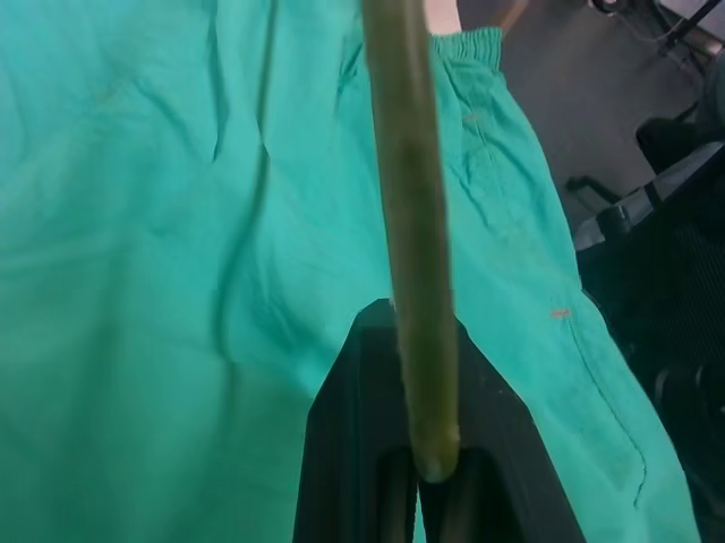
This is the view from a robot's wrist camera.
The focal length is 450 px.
Question: Depth estimate for point (154, 414), please.
[A] 12 millimetres
[B] 56 millimetres
[C] 118 millimetres
[D] 26 millimetres
Answer: C

Question: Depth estimate for point (230, 187), please.
[A] 154 millimetres
[B] 38 millimetres
[C] 77 millimetres
[D] 308 millimetres
Answer: A

Question: Depth estimate for point (153, 68), please.
[A] 160 millimetres
[B] 765 millimetres
[C] 350 millimetres
Answer: A

Question: Depth estimate for point (702, 235), please.
[A] 574 millimetres
[B] 364 millimetres
Answer: A

Question: Depth estimate for point (41, 355), please.
[A] 312 millimetres
[B] 113 millimetres
[C] 188 millimetres
[D] 68 millimetres
Answer: B

Question: Depth estimate for point (316, 145), please.
[A] 495 millimetres
[B] 118 millimetres
[C] 191 millimetres
[D] 307 millimetres
Answer: C

Question: Is the camera more than 67 millimetres away from point (216, 265)?
[A] Yes
[B] No
Answer: A

Question: What's the straight distance from point (316, 145) over to point (702, 235)?
[A] 1208 millimetres
[B] 596 millimetres
Answer: B

